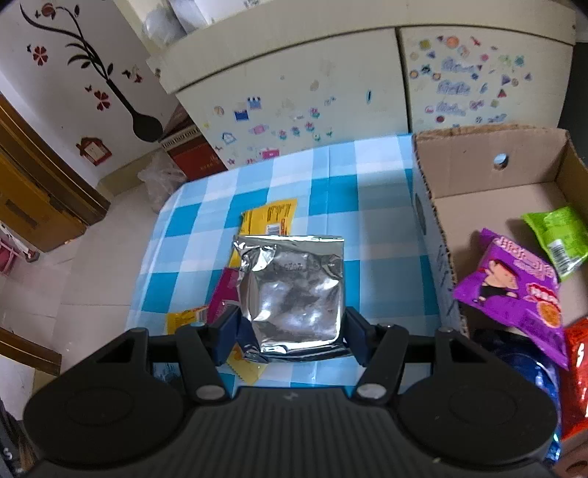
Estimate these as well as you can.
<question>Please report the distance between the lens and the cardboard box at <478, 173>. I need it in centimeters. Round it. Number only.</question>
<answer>21</answer>
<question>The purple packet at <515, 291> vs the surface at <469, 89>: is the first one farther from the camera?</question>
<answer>Nope</answer>
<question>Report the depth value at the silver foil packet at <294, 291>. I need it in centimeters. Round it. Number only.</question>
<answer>13</answer>
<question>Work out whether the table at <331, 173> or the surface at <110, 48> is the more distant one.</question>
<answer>surface at <110, 48></answer>
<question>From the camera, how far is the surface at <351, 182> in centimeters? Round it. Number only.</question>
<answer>30</answer>
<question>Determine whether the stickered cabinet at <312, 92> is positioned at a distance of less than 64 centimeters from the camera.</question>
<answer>Yep</answer>
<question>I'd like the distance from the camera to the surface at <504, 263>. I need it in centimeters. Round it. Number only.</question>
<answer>14</answer>
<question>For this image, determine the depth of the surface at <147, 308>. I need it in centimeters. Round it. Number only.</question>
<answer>31</answer>
